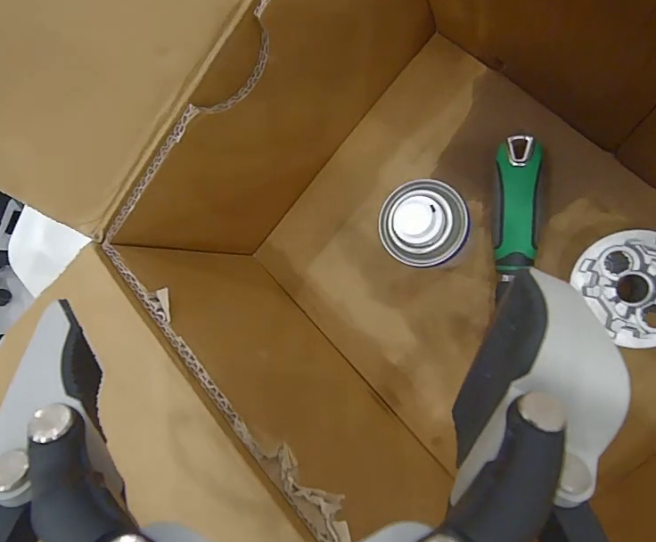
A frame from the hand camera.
Give me the range from the camera to the upright metal can located at [423, 223].
[A] 8 in
[B] 4 in
[C] 35 in
[D] 17 in

A

Camera-to-pixel [66, 469] range?
[A] 2 in
[B] 3 in

B

The box located at [320, 79] or the perforated metal disc located at [637, 288]: which one is nearer the camera?
[A] the perforated metal disc
[B] the box

A

So how far away from us is pixel [167, 28] in this picture?
[A] 7 in
[B] 14 in
[C] 29 in

A

Estimate the camera's range to pixel [19, 466].
[A] 3 in
[B] 6 in

A

